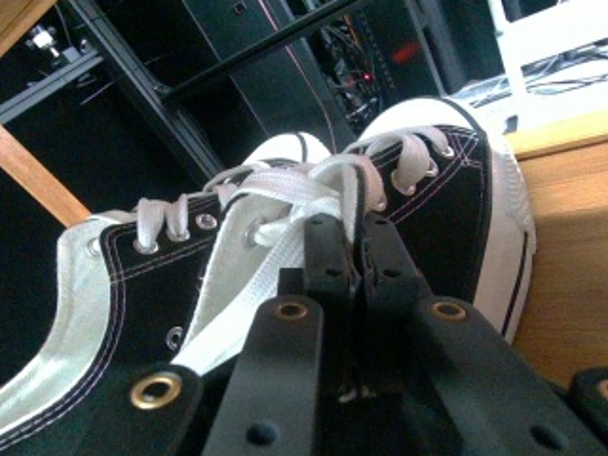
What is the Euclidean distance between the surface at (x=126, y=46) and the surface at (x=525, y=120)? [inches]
53 inches

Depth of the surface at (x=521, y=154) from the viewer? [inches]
8 inches

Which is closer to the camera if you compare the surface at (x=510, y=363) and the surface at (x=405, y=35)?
the surface at (x=510, y=363)

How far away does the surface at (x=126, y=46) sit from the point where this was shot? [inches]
42 inches

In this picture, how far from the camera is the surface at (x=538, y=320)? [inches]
5 inches

